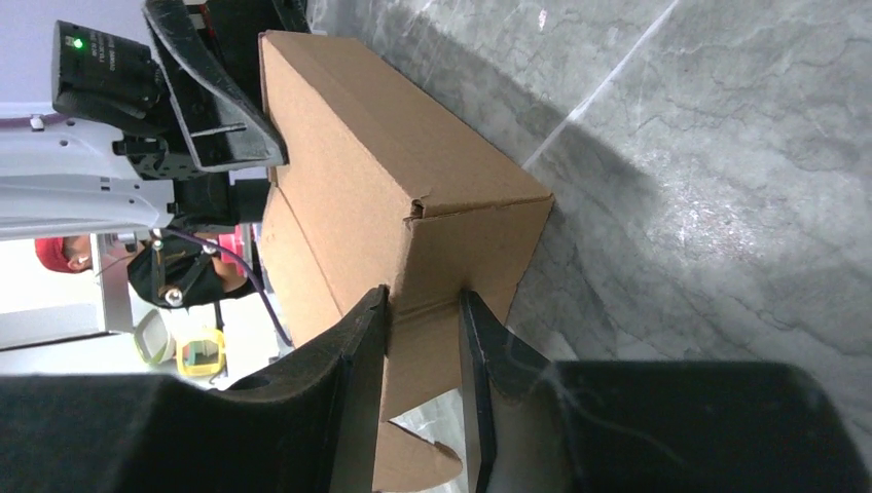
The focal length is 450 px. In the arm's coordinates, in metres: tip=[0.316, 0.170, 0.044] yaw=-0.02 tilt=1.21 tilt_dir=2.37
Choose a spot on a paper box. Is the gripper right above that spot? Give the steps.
Paper box: pixel (407, 211)
Where the gripper would land: (507, 288)
Error right in the image ≈ 0.018 m (as if seen from straight overhead; perspective puts the point's pixel left of the landing spot)
Error up in the image ≈ 0.032 m
Image right, in the arm's axes = (cos(yaw), sin(yaw)) = (cos(-0.02), sin(-0.02)) = (1.000, -0.020)
Image up, in the arm's axes = (-sin(yaw), cos(yaw)) = (0.020, 1.000)
Move = error right × image right + error up × image up = 0.018 × (1.000, -0.020) + 0.032 × (0.020, 1.000) = (0.019, 0.032) m
Target = tip + move = (0.316, 0.170) + (0.019, 0.032) = (0.335, 0.202) m
Distance to move = √(0.019² + 0.032²) = 0.037 m
Lined up (within 0.02 m)? 0.037 ≥ 0.02, so no
